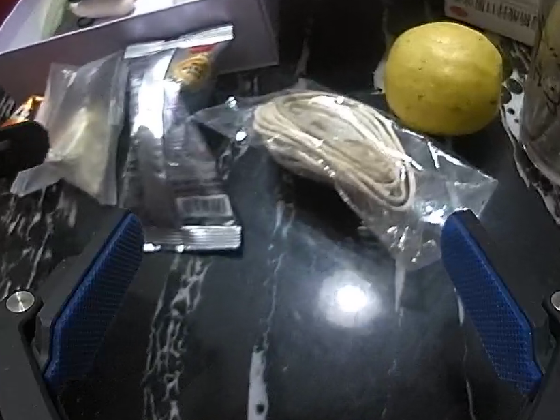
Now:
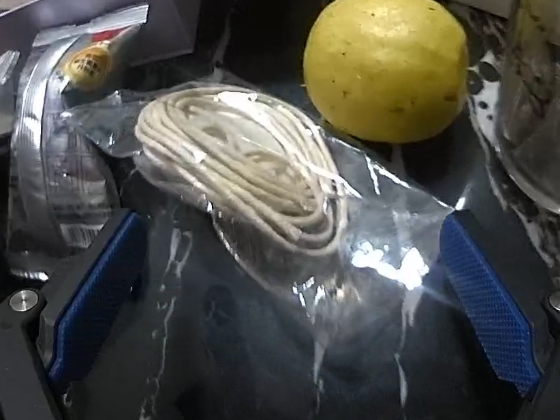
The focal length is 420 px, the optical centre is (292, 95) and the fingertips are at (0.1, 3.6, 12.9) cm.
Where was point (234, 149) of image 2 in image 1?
[335, 138]
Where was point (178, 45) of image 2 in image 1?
[265, 58]
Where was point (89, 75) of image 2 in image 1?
[197, 78]
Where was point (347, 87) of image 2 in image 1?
[421, 93]
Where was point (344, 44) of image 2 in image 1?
[420, 62]
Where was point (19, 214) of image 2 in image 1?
[136, 193]
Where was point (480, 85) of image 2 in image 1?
[509, 96]
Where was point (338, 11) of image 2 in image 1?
[413, 38]
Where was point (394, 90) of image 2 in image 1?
[455, 95]
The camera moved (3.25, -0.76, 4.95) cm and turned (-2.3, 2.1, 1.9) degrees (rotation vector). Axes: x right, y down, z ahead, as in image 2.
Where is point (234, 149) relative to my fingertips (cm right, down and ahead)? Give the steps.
Same point in image 1: (335, 138)
Lens distortion: small
Without the rotation = (335, 138) rotated by (2.3, -2.1, -1.9) degrees = (320, 120)
Parallax in x = 320 - 234 = 86 px
Pixels from centre = 320 - 292 = 28 px
Depth = (focal length * move right - pixels from centre * move ahead) / parallax = (420 * 3.25 - 28 * 4.95) / 86 = (1365 - 138.6) / 86 = 1226.4 / 86 = 14.3 cm
Right of the camera = (x - centre x) * depth / focal length = (234 - 292) * 14.3 / 420 = -2.0 cm
Down from the camera = (y - centre y) * depth / focal length = (149 - 95) * 14.3 / 420 = 1.8 cm
Offset = (right, down, depth) - fingertips = (-2.0, 1.8, 14.3) - (0.1, 3.6, 12.9) = (-2.1, -1.8, 1.4) cm
Is that point where the fingertips would close? no
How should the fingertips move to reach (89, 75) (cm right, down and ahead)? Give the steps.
Same point in image 1: (197, 78)
Lens distortion: too large to triangulate
Depth by eye ~ 15.4 cm
Right of the camera ~ -8.1 cm
Down from the camera ~ -0.8 cm
Offset = (right, down, depth) - fingertips = (-8.1, -0.8, 15.4) - (0.1, 3.6, 12.9) = (-8.2, -4.4, 2.5) cm
Is that point where the fingertips would close? no
